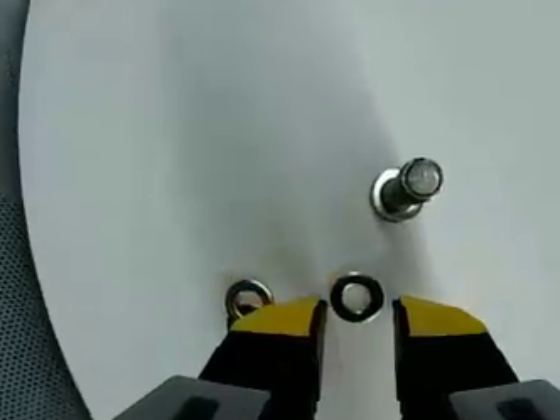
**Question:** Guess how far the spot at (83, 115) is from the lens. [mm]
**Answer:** About 162 mm.

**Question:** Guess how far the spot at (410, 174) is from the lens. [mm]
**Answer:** About 70 mm.

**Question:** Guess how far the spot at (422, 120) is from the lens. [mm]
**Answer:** About 127 mm.

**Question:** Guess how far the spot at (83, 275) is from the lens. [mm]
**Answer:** About 158 mm.

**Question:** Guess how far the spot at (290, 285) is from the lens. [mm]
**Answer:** About 136 mm.

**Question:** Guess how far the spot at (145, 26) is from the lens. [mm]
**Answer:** About 157 mm.

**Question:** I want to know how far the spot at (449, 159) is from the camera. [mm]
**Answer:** About 124 mm.

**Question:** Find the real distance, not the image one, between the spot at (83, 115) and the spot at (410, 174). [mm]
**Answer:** About 165 mm.

